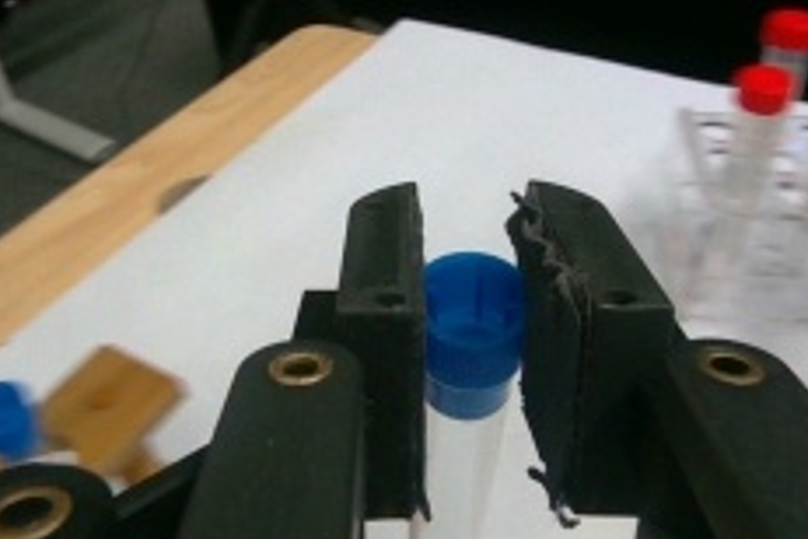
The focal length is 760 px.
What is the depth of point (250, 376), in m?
0.070
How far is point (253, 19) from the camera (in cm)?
152.7
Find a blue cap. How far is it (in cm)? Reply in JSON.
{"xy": [473, 281], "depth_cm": 9.6}
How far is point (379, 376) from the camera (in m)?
0.079
